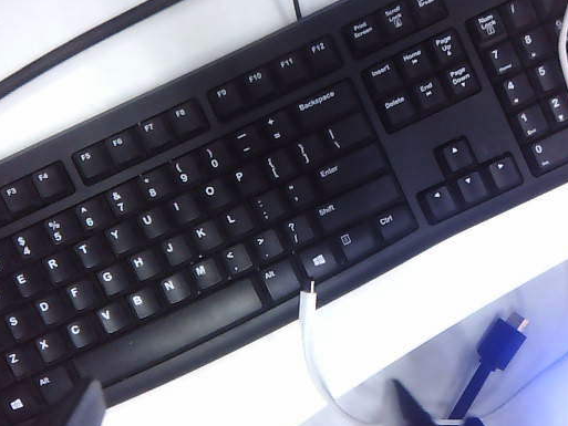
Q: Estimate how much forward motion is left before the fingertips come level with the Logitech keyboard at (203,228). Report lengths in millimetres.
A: 169mm.
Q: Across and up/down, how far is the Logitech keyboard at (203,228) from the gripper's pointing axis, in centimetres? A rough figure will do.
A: Left: 4cm, then down: 8cm.
